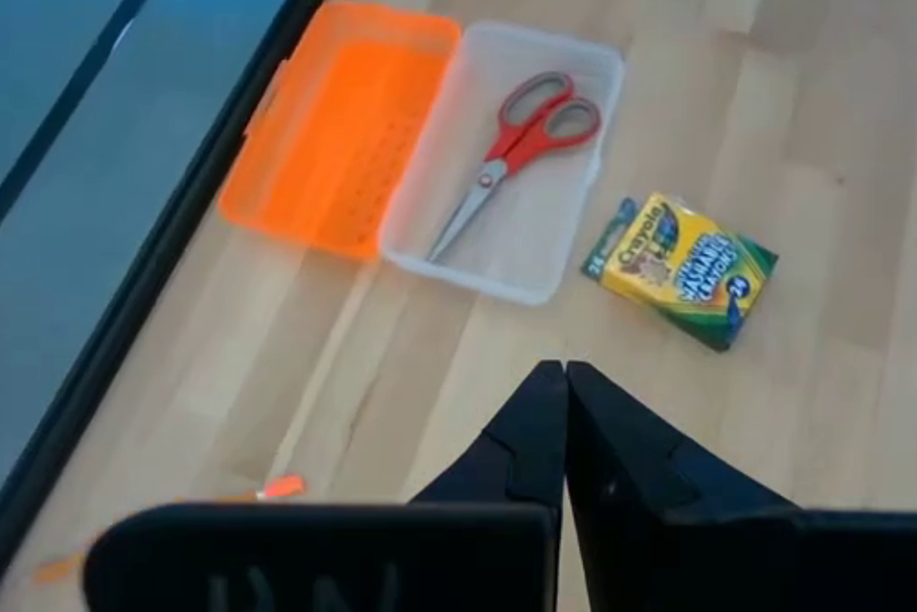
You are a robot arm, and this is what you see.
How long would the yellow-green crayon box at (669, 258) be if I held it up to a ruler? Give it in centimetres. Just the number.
11.9
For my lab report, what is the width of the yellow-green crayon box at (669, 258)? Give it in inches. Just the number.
2.9
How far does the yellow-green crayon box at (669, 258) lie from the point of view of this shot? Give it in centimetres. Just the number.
40.1
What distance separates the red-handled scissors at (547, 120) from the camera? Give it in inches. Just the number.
18.5
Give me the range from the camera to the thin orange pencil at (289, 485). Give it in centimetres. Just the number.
40.2
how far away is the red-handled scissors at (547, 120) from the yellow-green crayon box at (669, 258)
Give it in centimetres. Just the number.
15.4
